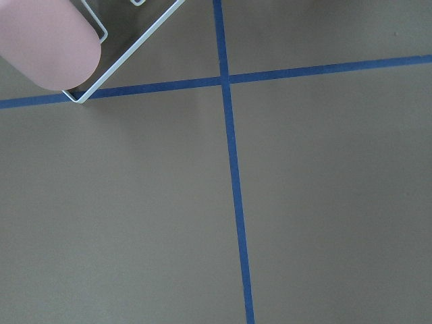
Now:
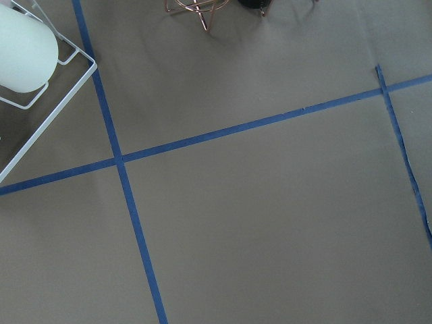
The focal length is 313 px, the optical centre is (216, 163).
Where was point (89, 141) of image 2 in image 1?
[197, 53]
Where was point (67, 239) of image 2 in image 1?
[161, 155]
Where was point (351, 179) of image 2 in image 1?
out of view
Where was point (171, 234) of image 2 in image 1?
[266, 170]
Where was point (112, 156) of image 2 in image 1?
[218, 74]
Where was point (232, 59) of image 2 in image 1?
out of view
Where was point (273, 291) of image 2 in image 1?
[364, 252]
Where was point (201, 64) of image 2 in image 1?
out of view
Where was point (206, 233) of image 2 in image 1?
[304, 177]
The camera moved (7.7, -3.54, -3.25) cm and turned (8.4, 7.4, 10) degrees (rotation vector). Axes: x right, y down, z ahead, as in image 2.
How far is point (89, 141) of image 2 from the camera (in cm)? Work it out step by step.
Same point in image 1: (197, 53)
Lens distortion: small
Corrected for the turn = (197, 53) rotated by (-8.4, -7.4, -10) degrees = (143, 109)
Disparity in x = 143 - 89 = 54 px
Pixels from centre = 143 - 216 = -73 px
Depth = (focal length * move right - pixels from centre * move ahead) / disparity = (313 * 7.7 - (-73) * (-3.25)) / 54 = (2410.1 - 237.25) / 54 = 2172.85 / 54 = 40.2 cm
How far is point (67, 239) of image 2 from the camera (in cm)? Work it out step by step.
Same point in image 1: (161, 155)
Lens distortion: small
Corrected for the turn = (161, 155) rotated by (-8.4, -7.4, -10) degrees = (121, 215)
Disparity in x = 121 - 67 = 54 px
Pixels from centre = 121 - 216 = -95 px
Depth = (focal length * move right - pixels from centre * move ahead) / disparity = (313 * 7.7 - (-95) * (-3.25)) / 54 = (2410.1 - 308.75) / 54 = 2101.35 / 54 = 38.9 cm
